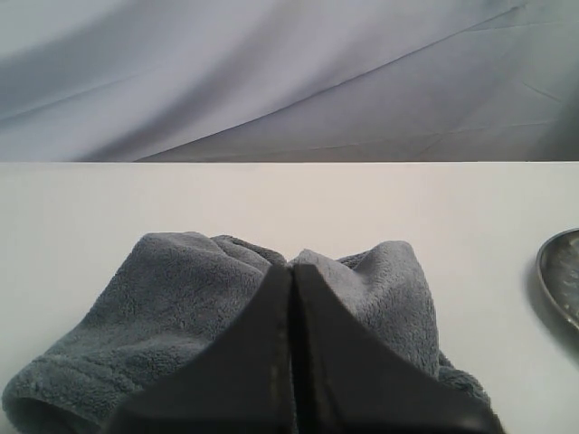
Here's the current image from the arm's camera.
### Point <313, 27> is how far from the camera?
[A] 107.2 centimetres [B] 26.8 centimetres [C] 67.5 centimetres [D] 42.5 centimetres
C

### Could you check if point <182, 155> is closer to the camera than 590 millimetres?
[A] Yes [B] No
B

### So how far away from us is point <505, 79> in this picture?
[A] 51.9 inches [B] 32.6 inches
B

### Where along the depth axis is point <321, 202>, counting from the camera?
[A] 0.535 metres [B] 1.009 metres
A

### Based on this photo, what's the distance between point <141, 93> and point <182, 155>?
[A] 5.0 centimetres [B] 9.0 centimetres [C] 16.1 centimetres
C

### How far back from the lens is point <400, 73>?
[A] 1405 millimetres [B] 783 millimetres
B

